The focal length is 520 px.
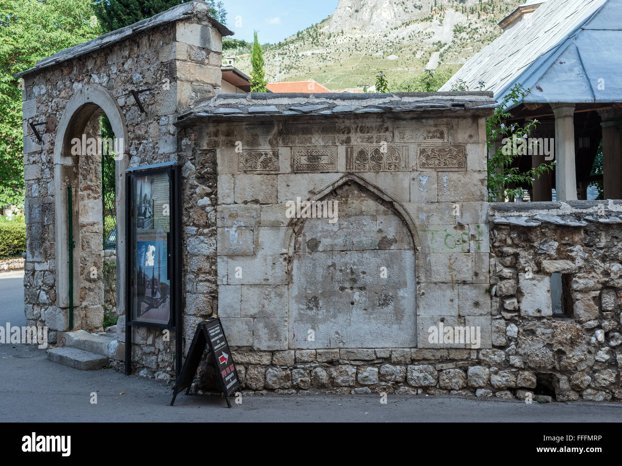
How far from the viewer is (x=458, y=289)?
17.8 ft

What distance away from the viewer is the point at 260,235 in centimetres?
553

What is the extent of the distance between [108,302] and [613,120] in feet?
35.4

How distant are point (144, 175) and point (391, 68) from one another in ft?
233

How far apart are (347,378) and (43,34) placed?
19886mm

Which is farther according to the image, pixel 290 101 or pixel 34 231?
pixel 34 231

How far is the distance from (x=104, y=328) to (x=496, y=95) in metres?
7.90

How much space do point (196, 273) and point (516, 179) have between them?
12.4 feet

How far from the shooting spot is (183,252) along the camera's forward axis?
19.1 feet

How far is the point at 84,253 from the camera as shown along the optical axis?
787 cm

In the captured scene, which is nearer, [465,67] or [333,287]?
[333,287]

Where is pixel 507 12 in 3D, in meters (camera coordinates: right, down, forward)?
(29.64, -33.21, 78.96)

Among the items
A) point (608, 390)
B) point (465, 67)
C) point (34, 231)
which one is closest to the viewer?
point (608, 390)

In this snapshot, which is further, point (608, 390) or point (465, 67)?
point (465, 67)

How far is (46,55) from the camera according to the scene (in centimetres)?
1954

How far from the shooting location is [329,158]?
18.0 feet

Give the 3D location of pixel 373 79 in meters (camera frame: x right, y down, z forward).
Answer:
(7.60, -18.54, 63.43)

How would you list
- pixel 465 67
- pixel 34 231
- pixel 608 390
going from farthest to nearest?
pixel 465 67 → pixel 34 231 → pixel 608 390

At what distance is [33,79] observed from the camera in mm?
8178

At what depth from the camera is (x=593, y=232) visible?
5.41m

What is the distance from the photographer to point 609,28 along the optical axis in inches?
364

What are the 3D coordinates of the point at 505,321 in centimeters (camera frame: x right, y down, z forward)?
(202, 92, 543)

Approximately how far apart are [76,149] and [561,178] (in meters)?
7.84
